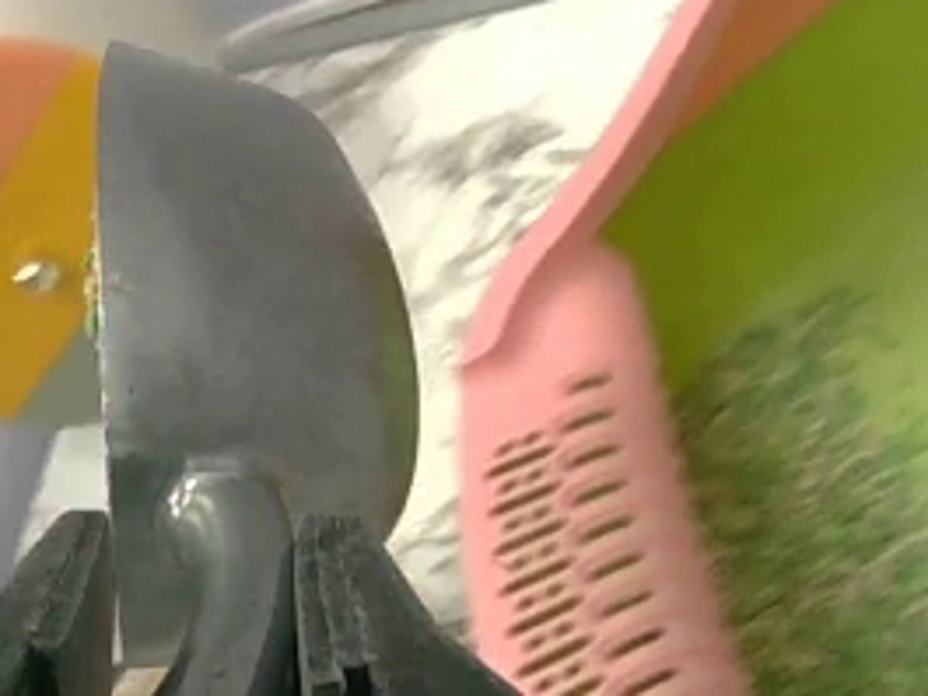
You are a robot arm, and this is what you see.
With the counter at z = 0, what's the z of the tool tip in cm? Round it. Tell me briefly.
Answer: The tips are 29 cm up.
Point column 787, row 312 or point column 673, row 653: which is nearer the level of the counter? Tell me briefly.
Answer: Point column 787, row 312 is lower.
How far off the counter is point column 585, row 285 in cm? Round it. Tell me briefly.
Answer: Its height is 9 cm.
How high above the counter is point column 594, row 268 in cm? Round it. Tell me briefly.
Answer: Its height is 9 cm.
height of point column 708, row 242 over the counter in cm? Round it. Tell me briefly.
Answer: It's 5 cm up.
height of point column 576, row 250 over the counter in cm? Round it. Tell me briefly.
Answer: Its height is 9 cm.
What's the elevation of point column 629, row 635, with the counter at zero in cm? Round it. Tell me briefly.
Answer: Its height is 8 cm.
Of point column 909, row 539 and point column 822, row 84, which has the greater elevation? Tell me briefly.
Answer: Point column 822, row 84 is higher.
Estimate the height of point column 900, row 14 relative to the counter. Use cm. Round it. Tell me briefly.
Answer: It's 7 cm up.
